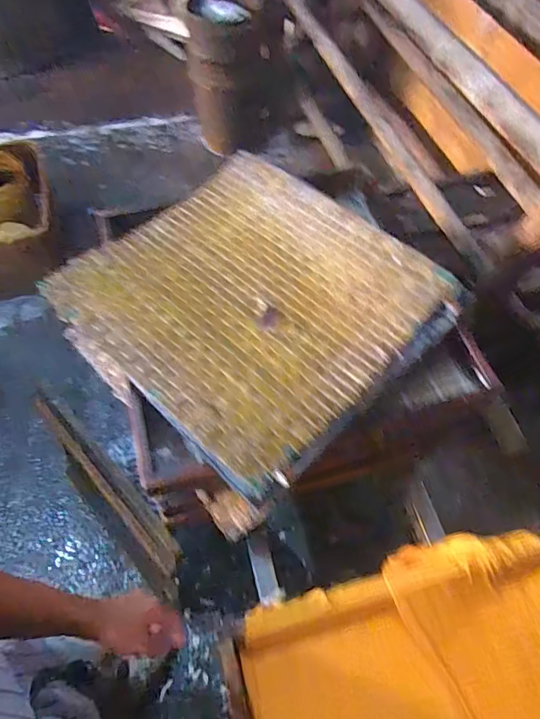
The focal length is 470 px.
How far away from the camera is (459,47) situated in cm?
106.3

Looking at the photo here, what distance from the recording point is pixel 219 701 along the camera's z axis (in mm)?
1145

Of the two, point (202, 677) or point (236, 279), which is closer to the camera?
point (236, 279)

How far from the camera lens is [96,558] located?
53.10 inches

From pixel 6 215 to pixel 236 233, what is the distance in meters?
1.204

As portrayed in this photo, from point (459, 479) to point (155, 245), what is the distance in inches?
50.33

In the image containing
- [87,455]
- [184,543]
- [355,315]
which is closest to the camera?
[355,315]

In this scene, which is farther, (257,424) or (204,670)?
(204,670)

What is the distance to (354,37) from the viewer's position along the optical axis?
87.50 inches

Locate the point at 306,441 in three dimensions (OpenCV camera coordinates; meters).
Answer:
(0.049, 0.111, 0.629)

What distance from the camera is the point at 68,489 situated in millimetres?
1425

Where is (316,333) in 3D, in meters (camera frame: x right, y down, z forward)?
(0.073, -0.041, 0.734)

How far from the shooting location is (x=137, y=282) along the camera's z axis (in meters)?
0.745

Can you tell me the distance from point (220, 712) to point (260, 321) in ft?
3.288

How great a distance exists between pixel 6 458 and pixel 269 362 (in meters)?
1.165

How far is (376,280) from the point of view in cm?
78.1

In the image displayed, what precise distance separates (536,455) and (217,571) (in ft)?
3.440

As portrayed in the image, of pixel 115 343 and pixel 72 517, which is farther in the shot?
pixel 72 517

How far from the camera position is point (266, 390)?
0.672m

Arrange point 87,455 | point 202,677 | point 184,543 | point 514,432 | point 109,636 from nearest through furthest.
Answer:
point 109,636 → point 87,455 → point 202,677 → point 184,543 → point 514,432

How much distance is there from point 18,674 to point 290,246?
0.672m

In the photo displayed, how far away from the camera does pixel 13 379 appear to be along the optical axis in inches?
60.27

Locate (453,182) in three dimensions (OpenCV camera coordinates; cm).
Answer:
(63.5, -61.5, 162.2)
